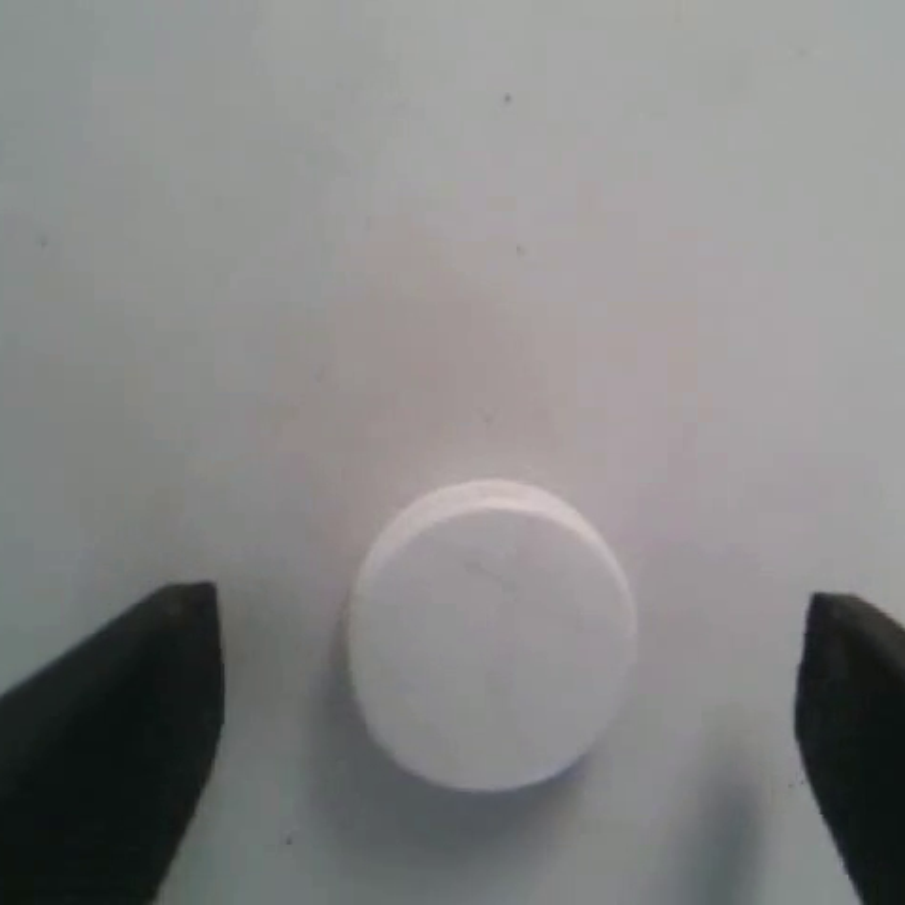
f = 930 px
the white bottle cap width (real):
3.9 cm.
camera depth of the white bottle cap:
12.3 cm.
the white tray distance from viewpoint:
12.8 cm.
